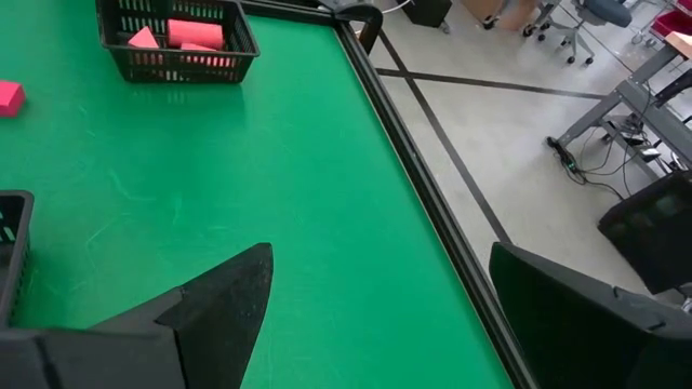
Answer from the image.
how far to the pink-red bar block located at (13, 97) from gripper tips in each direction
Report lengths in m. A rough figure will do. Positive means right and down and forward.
(-0.31, -0.03, 0.22)
